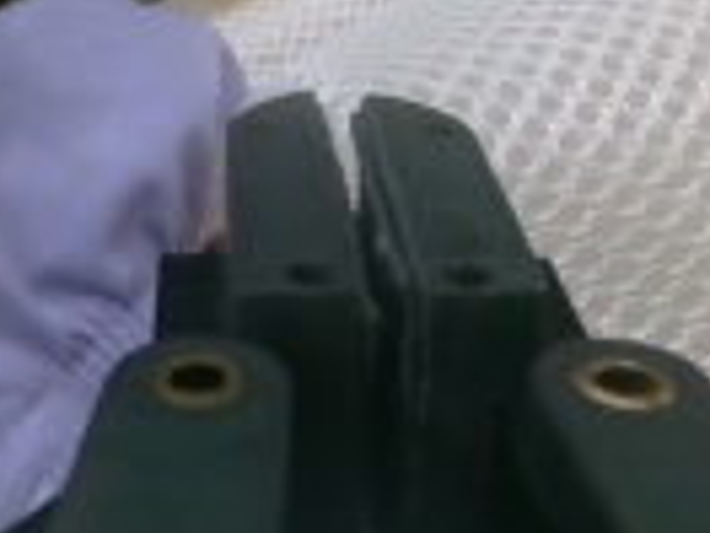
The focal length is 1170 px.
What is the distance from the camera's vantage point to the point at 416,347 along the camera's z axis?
0.088 meters

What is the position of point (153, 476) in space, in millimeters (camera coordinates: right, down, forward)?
(-12, 12, 68)

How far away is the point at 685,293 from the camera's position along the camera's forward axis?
0.588ft

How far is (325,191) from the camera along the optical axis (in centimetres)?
10.0

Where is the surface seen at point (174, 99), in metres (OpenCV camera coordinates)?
(-0.024, -0.022, 0.155)

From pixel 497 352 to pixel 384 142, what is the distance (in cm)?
3.4

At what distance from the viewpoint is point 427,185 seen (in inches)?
4.00

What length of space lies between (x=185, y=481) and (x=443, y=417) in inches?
1.01

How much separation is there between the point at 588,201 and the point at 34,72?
83 millimetres

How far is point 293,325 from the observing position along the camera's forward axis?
0.085 meters

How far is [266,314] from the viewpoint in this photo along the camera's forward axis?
0.084 m

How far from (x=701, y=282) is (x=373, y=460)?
0.332ft

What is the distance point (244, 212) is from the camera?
9.4 cm

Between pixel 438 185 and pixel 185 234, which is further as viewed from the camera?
pixel 185 234

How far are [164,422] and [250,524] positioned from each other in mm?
10

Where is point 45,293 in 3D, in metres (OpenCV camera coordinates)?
(-0.036, 0.003, 0.133)

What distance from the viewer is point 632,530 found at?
0.066 meters

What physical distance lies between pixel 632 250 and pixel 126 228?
0.257ft

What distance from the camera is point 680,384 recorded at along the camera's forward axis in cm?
8.0
